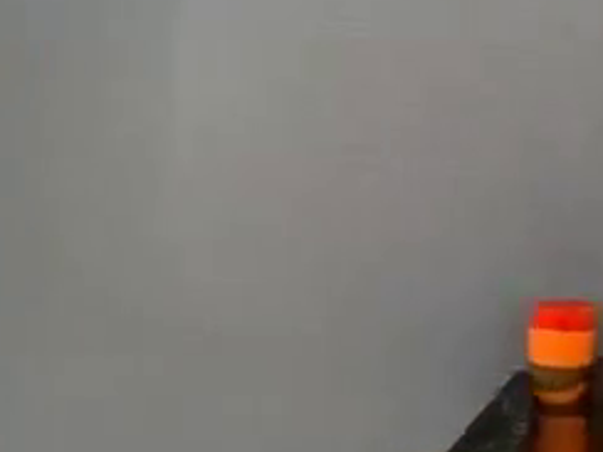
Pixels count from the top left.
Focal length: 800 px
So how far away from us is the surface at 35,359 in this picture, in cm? Close to 12.4 centimeters.
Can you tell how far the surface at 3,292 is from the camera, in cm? Roughly 12.5 centimeters from the viewpoint.
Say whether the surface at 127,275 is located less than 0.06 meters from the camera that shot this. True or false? False.
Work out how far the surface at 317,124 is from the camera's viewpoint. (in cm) Estimated at 11.1 centimeters.
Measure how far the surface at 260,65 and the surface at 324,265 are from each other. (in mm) Roughly 29 millimeters.
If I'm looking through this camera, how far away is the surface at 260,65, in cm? Its depth is about 11.3 centimeters.
